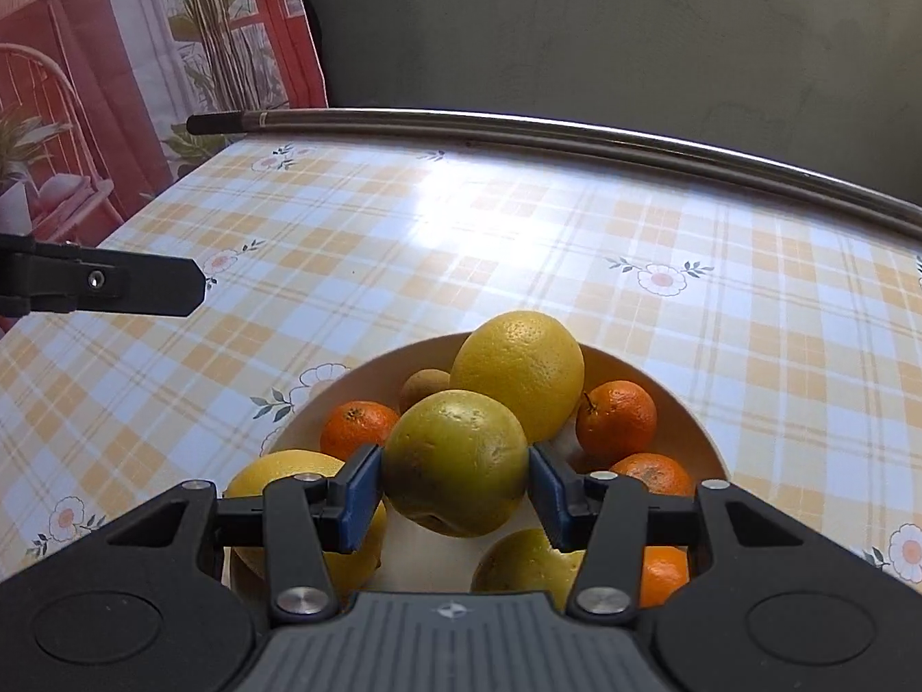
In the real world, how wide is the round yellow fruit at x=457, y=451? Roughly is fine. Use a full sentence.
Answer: Width-wise, the round yellow fruit at x=457, y=451 comes in at 0.04 m.
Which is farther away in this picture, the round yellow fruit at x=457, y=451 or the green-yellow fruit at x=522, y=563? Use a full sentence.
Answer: Of the round yellow fruit at x=457, y=451 and the green-yellow fruit at x=522, y=563, the one farther from the camera is the green-yellow fruit.
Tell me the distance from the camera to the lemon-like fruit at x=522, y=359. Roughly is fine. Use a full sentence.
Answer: The lemon-like fruit at x=522, y=359 sits 0.20 m from the camera.
